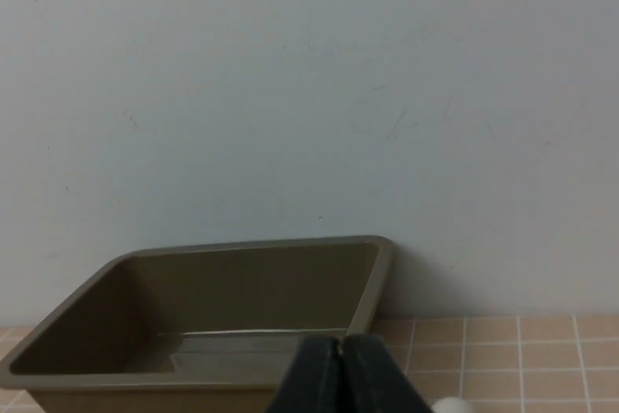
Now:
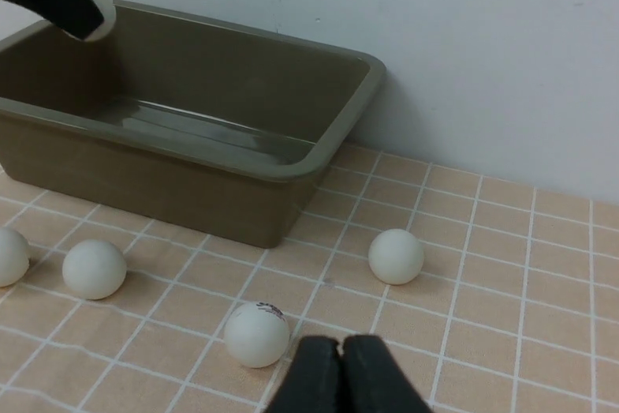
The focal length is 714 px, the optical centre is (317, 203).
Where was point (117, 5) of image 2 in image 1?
[138, 256]
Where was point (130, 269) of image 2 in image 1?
out of view
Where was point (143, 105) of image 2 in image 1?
[184, 337]
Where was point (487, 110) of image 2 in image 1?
[501, 255]
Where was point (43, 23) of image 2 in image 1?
[79, 292]
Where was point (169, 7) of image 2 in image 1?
[187, 242]
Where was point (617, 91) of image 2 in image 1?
[614, 206]
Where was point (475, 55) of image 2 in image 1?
[472, 209]
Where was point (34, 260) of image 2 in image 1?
out of view
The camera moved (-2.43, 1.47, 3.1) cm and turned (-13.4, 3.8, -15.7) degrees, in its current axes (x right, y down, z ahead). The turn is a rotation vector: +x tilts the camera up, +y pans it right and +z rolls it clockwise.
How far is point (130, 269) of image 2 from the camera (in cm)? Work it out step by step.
Same point in image 1: out of view, so can't triangulate
Depth by eye ≈ 51.5 cm
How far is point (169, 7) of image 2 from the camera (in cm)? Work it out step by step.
Same point in image 1: (187, 242)
Lens distortion: small
Without the rotation = (187, 242) rotated by (13.4, -3.8, 15.7) degrees = (152, 30)
Shift in y = 30 - 7 = 23 px
Pixels from centre = 30 - 203 = -173 px
Depth = (focal length × move down - pixels from centre × move ahead) / shift = (714 × 1.47 - (-173) × 3.1) / 23 = (1049.58 - (-536.3)) / 23 = 1585.88 / 23 = 69.0 cm
